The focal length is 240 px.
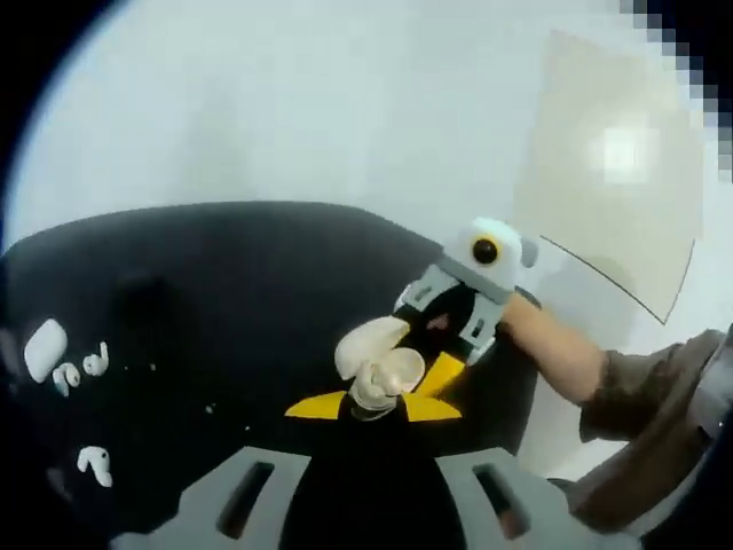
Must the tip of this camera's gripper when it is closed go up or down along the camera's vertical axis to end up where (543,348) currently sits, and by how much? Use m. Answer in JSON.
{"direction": "down", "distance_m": 0.032}

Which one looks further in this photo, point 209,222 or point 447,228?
point 447,228

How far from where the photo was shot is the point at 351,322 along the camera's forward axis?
0.752ft

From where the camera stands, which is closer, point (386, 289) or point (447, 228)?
point (386, 289)

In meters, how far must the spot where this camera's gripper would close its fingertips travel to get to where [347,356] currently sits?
0.020

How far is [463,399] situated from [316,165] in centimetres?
70.0

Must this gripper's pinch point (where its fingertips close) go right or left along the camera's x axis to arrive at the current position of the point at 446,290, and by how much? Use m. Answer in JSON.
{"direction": "right", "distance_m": 0.071}

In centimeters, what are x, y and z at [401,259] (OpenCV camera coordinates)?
(5.2, -4.1, 44.2)

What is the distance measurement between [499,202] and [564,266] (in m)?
0.246

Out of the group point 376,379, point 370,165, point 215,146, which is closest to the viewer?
point 376,379

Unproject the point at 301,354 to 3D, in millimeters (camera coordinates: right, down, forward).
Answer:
(-54, 55, 173)

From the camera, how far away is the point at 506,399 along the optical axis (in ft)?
0.588

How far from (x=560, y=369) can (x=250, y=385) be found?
32.7cm

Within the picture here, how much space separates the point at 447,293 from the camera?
0.224 meters

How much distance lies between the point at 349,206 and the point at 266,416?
785 mm

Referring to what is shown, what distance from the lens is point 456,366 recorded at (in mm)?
162

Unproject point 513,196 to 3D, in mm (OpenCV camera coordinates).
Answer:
(374, -227, 536)

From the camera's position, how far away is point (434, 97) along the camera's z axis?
58.5 cm

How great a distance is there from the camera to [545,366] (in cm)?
23.4

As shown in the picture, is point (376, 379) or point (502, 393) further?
point (502, 393)

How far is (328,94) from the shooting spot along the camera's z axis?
0.532m

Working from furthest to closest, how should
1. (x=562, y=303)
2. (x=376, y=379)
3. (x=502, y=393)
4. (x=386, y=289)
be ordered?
(x=562, y=303) > (x=386, y=289) > (x=502, y=393) > (x=376, y=379)

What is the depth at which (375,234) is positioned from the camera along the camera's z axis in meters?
0.558

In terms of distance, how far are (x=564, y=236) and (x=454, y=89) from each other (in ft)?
1.756

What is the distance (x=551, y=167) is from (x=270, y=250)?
66.7cm

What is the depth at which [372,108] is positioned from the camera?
65.8 centimetres

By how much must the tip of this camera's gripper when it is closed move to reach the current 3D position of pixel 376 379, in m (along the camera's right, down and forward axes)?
(0.004, 0.004, 0.003)
